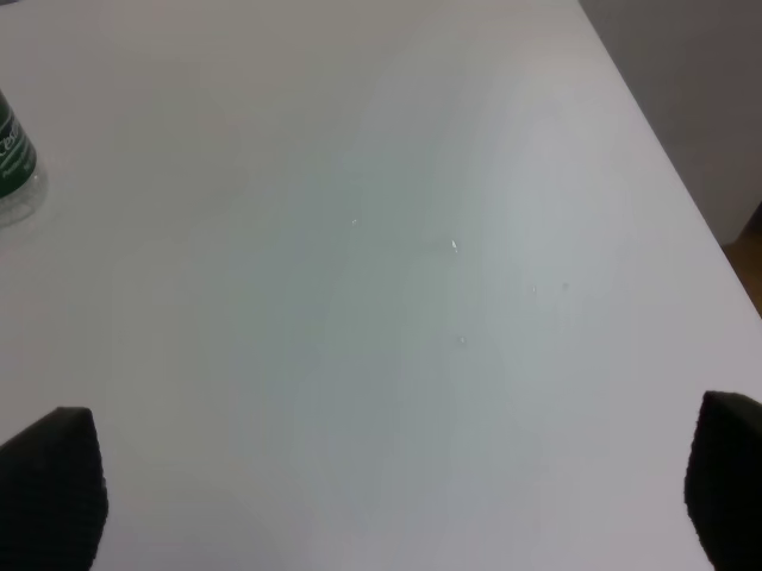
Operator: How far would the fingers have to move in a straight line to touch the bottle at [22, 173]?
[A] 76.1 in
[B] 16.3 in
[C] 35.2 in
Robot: [B] 16.3 in
